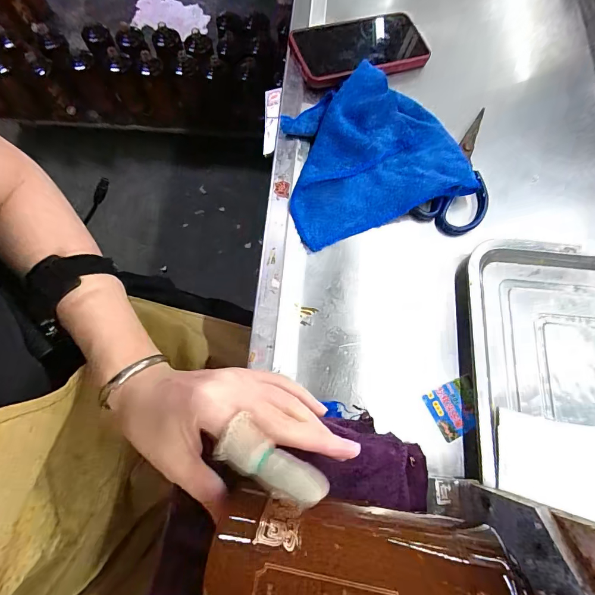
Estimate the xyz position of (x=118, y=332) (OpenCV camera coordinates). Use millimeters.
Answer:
(-141, 28, 278)

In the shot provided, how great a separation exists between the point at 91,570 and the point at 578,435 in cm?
49.1

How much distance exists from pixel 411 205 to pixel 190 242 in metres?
0.878

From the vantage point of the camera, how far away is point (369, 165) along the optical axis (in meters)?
0.388

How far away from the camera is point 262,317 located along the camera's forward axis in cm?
33.6

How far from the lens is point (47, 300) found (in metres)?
0.287

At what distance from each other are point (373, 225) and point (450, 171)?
4.08 inches

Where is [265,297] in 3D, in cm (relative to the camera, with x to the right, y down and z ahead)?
(-3.1, 0.0, 34.1)

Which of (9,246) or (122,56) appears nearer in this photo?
(9,246)

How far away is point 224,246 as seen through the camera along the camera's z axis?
111.6cm

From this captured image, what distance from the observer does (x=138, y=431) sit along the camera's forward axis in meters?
0.240

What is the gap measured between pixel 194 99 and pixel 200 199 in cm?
29.0

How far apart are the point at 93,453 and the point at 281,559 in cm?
22.9

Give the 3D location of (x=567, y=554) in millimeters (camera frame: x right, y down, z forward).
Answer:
(153, 146, 200)

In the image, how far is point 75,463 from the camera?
31.5 cm

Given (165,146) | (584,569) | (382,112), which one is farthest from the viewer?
(165,146)

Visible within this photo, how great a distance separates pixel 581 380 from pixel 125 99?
4.061 feet

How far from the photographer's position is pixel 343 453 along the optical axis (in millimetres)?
228

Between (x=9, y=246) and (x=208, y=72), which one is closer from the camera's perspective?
(x=9, y=246)

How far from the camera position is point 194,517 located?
251 millimetres

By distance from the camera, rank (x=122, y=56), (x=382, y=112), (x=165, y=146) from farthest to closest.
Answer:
1. (x=165, y=146)
2. (x=122, y=56)
3. (x=382, y=112)

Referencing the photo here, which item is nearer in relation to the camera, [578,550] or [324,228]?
[578,550]

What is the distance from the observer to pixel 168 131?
110.6cm
